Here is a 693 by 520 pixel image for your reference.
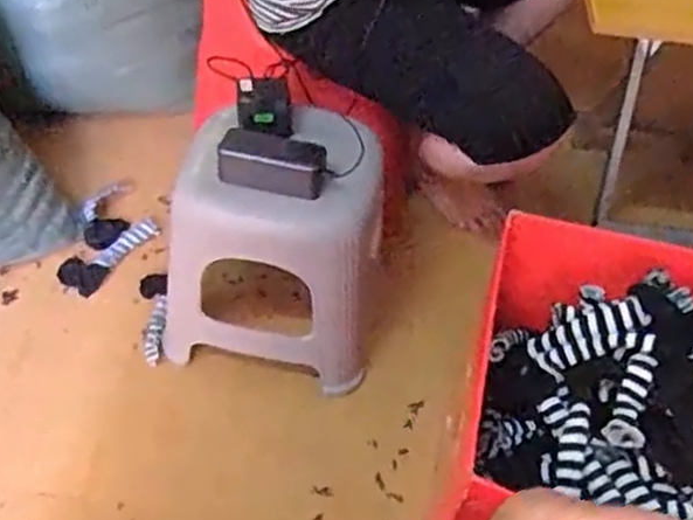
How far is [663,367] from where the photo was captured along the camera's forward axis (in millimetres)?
735

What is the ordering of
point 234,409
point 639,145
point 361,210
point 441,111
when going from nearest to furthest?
point 361,210 → point 234,409 → point 441,111 → point 639,145

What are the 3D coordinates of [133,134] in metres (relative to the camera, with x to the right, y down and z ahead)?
(-0.476, -0.275, 1.638)

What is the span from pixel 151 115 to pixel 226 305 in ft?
1.83

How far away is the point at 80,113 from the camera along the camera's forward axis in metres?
1.60

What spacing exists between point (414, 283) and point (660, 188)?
1.802ft

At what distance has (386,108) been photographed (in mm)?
1309

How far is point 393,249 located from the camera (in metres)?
1.44

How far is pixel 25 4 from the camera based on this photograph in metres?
1.41

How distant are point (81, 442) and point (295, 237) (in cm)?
50.1

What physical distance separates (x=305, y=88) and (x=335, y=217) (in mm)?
378

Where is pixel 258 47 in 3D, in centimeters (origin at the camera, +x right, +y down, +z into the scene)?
(-16.0, -37.7, 133.8)

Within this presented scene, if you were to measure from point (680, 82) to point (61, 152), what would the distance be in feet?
4.19

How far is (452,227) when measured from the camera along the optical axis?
56.62 inches

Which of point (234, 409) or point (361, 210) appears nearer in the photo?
point (361, 210)

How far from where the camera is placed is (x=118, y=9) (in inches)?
57.10

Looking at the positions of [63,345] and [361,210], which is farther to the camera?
[63,345]

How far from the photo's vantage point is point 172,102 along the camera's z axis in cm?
161.1

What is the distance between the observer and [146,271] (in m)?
1.28

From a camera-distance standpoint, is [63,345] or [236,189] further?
[63,345]

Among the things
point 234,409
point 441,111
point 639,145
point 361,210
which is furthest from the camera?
point 639,145

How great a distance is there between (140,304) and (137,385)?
146mm

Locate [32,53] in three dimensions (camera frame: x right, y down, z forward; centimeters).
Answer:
(-62.7, -40.8, 146.3)
